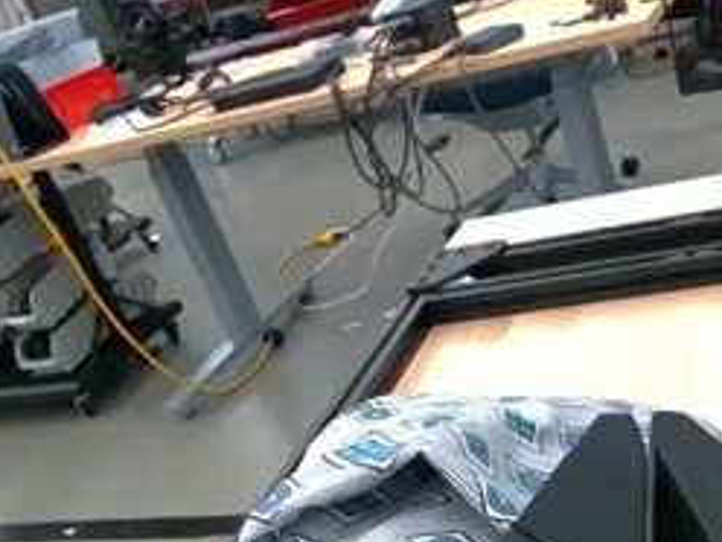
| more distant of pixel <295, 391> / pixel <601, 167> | Pixel <295, 391>. |
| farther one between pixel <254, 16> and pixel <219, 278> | Pixel <254, 16>. |
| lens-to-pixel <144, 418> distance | 2.76 m. |
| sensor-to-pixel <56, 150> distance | 2.42 m. |
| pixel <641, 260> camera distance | 0.59 m. |
